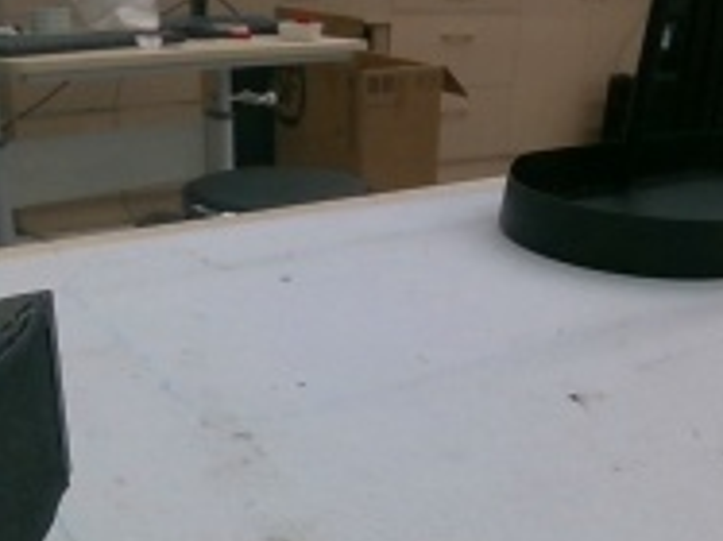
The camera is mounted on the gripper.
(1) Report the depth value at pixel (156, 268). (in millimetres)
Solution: roughly 422 mm
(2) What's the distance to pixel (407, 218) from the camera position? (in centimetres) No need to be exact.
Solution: roughly 54 cm
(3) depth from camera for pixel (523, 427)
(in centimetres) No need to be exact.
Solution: roughly 29 cm
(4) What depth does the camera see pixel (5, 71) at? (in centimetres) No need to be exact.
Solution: roughly 141 cm
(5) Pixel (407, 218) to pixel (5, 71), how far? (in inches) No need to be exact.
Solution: roughly 44 in
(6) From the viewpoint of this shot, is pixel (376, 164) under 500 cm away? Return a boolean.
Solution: true
